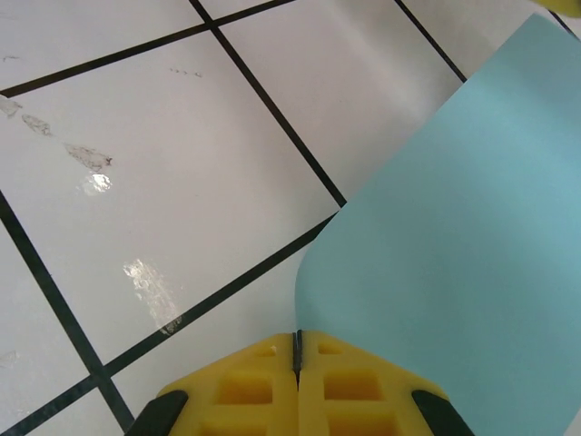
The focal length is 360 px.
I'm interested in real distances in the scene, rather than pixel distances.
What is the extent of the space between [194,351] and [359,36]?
15.8 cm

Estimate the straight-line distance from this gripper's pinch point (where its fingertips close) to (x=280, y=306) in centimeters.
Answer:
3.1

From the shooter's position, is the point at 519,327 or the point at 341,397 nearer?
the point at 341,397

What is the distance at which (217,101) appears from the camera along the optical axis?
143mm

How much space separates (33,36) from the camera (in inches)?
5.23

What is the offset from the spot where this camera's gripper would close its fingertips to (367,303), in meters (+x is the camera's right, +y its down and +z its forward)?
(0.024, -0.006, 0.031)

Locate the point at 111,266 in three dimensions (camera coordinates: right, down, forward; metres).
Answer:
(-0.057, 0.014, 0.114)

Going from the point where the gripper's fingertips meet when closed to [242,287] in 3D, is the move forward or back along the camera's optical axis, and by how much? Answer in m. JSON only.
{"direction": "forward", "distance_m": 0.029}

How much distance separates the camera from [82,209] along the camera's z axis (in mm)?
118

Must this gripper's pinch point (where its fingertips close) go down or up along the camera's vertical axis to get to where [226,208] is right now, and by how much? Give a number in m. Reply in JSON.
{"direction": "up", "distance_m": 0.039}

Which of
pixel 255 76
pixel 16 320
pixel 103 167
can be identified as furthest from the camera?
pixel 255 76

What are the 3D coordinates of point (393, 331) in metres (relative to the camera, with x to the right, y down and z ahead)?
(0.035, 0.037, 0.122)

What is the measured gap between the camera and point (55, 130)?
4.88 inches

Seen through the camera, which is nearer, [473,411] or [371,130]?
[473,411]

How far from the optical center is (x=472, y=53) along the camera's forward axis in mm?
190

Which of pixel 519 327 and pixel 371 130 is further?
pixel 371 130

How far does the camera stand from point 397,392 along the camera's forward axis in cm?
6.2

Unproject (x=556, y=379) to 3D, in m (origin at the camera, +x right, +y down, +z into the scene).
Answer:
(0.094, 0.055, 0.125)

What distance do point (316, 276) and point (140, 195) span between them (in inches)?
2.65

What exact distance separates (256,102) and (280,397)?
4.63 inches

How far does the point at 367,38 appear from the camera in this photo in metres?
0.17

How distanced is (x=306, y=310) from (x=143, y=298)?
2.10 inches

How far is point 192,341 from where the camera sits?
0.11 m

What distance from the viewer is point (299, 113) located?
0.15 meters

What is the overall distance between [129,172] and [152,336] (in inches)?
2.23

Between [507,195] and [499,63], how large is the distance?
52 millimetres

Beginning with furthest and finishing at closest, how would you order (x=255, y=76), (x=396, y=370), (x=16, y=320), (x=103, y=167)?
(x=255, y=76) > (x=103, y=167) > (x=16, y=320) > (x=396, y=370)
